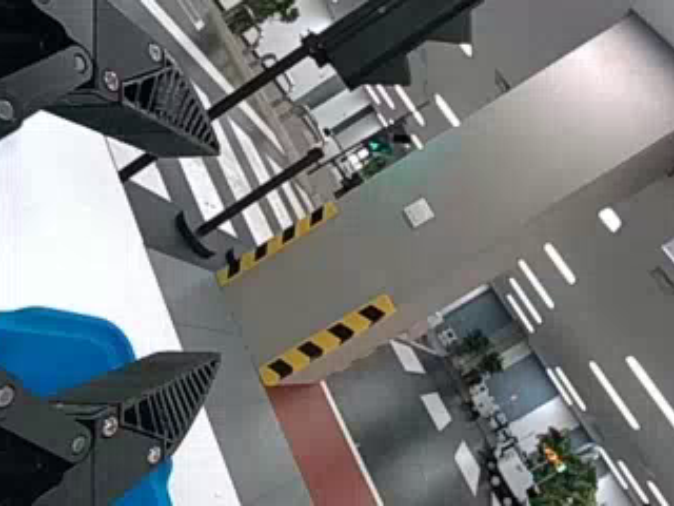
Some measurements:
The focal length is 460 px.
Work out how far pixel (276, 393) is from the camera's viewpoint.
102.9 in
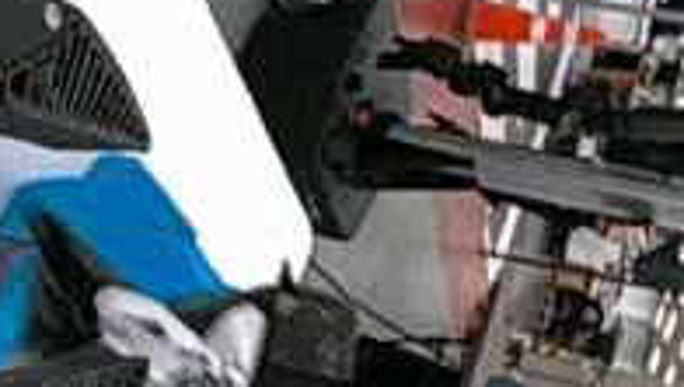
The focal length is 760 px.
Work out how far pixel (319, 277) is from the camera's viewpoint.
119.2 in
